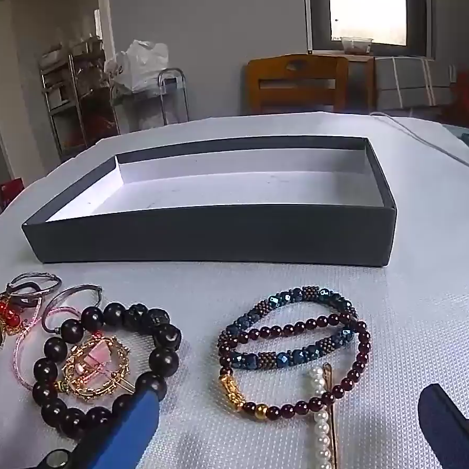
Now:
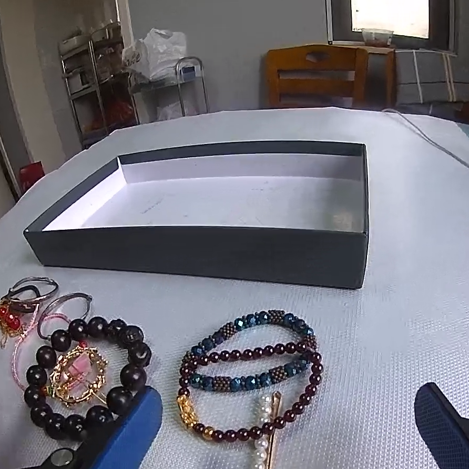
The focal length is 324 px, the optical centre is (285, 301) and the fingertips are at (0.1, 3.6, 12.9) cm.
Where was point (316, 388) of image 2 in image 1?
[368, 355]
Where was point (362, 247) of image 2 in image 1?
[390, 221]
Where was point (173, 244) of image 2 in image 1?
[194, 227]
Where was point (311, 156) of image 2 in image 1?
[314, 150]
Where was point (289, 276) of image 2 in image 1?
[315, 256]
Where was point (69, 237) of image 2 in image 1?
[74, 228]
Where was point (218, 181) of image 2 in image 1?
[222, 176]
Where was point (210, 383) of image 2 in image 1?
[253, 360]
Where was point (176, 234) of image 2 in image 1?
[198, 215]
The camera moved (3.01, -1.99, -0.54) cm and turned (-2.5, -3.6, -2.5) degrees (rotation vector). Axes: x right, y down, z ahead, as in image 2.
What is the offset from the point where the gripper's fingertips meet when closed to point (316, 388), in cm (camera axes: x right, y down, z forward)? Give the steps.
Match in image 1: (368, 355)
Lens distortion: small
Without the rotation = (368, 355) rotated by (2.5, 3.6, 2.5) degrees = (387, 345)
Shift in x = 387 - 316 = 71 px
Pixels from centre = 387 - 285 = 102 px
Depth = (focal length × move right - pixels from centre × move ahead) / shift = (324 × 3.01 - 102 × (-0.54)) / 71 = (975.24 - (-55.08)) / 71 = 1030.32 / 71 = 14.5 cm
Right of the camera = (x - centre x) × depth / focal length = (316 - 285) × 14.5 / 324 = 1.4 cm
Down from the camera = (y - centre y) × depth / focal length = (388 - 301) × 14.5 / 324 = 3.9 cm
Offset = (right, down, depth) - fingertips = (1.4, 3.9, 14.5) - (0.1, 3.6, 12.9) = (1.3, 0.3, 1.6) cm
Would closing now pinch that exact spot? maybe
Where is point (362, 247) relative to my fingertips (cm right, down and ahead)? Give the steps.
Match in image 1: (390, 221)
Lens distortion: too large to triangulate
Depth ≈ 17.2 cm
Right of the camera ≈ 4.2 cm
Down from the camera ≈ -3.0 cm
Offset = (right, down, depth) - fingertips = (4.2, -3.0, 17.2) - (0.1, 3.6, 12.9) = (4.1, -6.6, 4.3) cm
Would closing now pinch that exact spot? no
